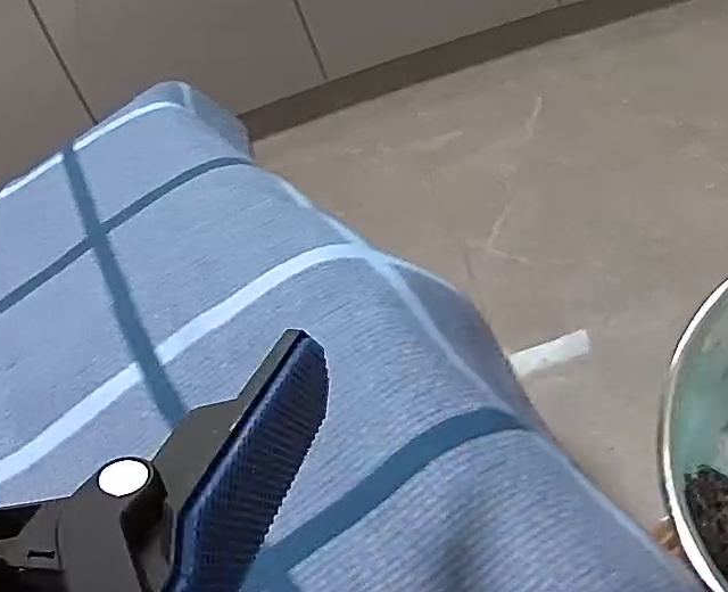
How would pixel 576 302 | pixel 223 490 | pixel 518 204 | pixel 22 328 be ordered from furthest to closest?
pixel 518 204 > pixel 576 302 > pixel 22 328 > pixel 223 490

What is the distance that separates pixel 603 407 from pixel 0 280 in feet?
1.985

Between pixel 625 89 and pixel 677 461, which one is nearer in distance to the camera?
pixel 677 461

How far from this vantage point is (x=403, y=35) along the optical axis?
111.9 centimetres

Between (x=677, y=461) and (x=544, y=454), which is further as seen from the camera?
(x=677, y=461)

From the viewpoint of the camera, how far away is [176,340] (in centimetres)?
28.0

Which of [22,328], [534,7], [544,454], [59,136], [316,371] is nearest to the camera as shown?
[316,371]

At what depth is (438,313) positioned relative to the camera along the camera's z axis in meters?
0.276

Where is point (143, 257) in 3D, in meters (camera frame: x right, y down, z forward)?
(-0.105, -0.014, 0.323)

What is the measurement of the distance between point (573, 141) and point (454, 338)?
0.821m

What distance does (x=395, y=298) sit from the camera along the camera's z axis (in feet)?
0.874

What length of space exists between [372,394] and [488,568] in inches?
2.81

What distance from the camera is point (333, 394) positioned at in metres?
0.237

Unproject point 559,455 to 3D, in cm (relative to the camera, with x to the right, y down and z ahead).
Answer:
(6.0, 5.3, 21.7)

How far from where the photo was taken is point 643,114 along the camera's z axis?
979mm

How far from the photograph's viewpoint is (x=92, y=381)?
28.2cm

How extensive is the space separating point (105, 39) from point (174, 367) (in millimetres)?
971

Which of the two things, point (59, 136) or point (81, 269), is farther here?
point (59, 136)

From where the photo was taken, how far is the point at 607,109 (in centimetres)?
101.5

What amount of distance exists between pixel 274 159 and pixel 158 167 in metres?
0.875

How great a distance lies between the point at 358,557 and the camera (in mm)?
197

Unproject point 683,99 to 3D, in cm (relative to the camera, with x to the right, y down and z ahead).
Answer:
(48.6, -29.6, 96.7)

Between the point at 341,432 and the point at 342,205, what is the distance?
882 millimetres
